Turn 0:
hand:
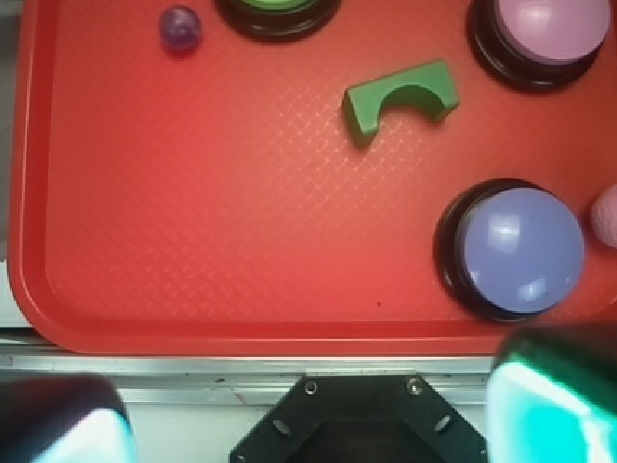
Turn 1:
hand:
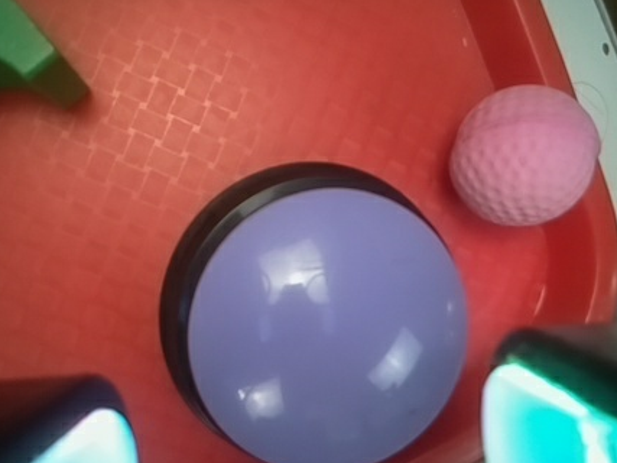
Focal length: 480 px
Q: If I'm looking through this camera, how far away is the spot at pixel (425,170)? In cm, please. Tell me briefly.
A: About 15.8 centimeters from the camera.
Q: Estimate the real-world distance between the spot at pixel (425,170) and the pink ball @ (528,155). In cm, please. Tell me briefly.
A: Just about 3.9 centimeters.
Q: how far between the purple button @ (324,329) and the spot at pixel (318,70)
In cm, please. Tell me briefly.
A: Around 8.5 centimeters, point to point.
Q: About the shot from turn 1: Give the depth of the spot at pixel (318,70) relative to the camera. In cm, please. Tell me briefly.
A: 15.1 centimeters, roughly.
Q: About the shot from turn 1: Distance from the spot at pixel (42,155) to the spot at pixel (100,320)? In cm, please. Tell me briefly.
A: Roughly 5.0 centimeters in a straight line.
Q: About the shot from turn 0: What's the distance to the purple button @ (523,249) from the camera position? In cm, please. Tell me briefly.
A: About 26.3 centimeters from the camera.
